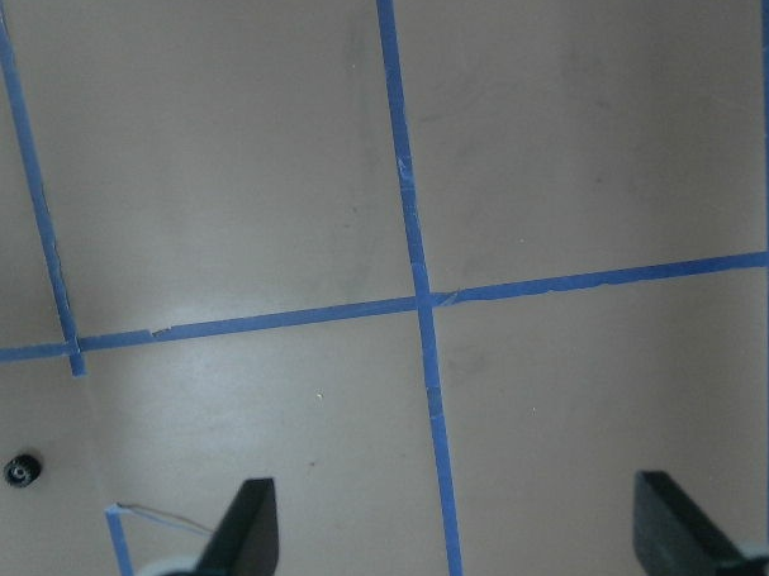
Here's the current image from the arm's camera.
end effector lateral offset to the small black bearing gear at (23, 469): Left: 286 mm.
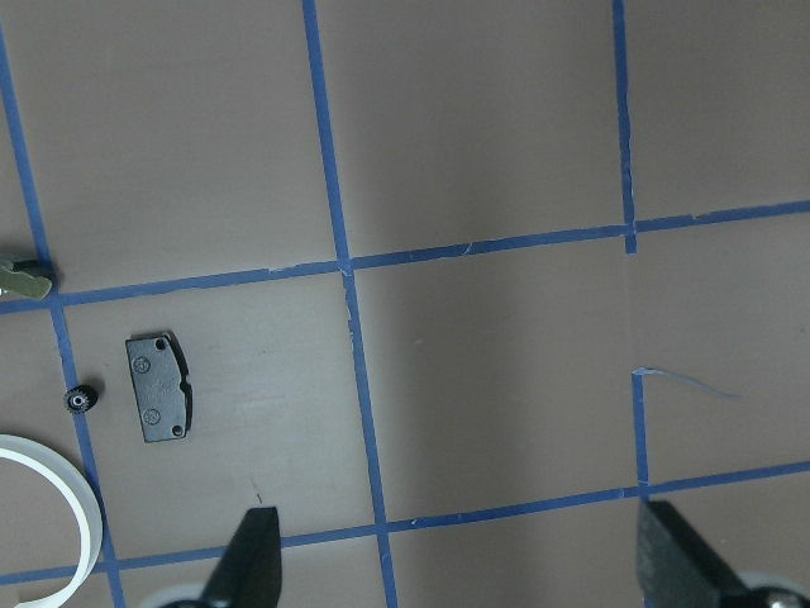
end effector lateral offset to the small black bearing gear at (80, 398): Left: 281 mm.
